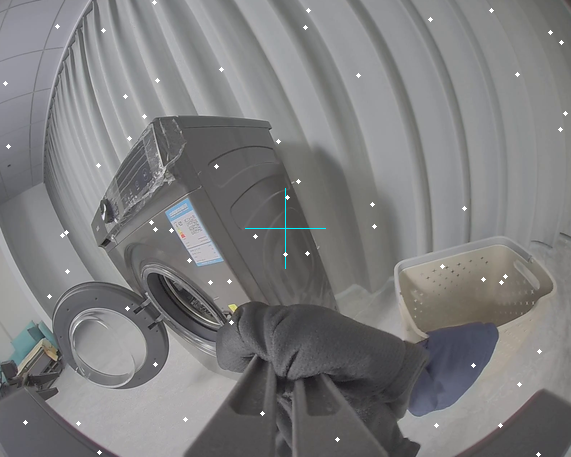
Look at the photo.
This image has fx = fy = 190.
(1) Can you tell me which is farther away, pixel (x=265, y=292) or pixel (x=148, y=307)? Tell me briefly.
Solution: Of pixel (x=265, y=292) and pixel (x=148, y=307), the more remote from the camera is pixel (x=148, y=307).
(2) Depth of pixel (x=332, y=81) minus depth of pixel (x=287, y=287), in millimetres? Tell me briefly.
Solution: Pixel (x=332, y=81) is farther from the camera than pixel (x=287, y=287) by 147 millimetres.
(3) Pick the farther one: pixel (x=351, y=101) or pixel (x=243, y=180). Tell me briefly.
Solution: Looking at pixel (x=351, y=101) and pixel (x=243, y=180), the one further back is pixel (x=351, y=101).
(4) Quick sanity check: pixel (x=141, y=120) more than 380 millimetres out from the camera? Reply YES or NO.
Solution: YES.
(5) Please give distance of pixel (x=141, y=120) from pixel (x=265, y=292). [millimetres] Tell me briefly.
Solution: The real-world distance between pixel (x=141, y=120) and pixel (x=265, y=292) is approximately 1133 millimetres.
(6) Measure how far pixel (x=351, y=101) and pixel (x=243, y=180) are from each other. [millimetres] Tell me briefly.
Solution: The distance of pixel (x=351, y=101) from pixel (x=243, y=180) is about 555 millimetres.
